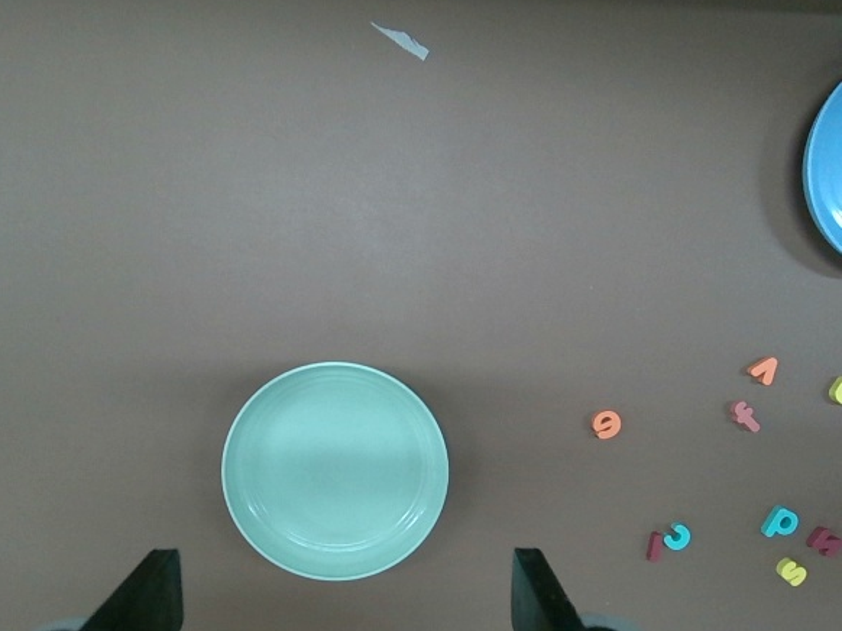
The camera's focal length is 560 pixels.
- Is the green plate at pixel (336, 469) to your left, gripper-wise?
- Yes.
- Still short of the green plate at pixel (336, 469) after the jaws advance 50 cm straight ahead?
- No.
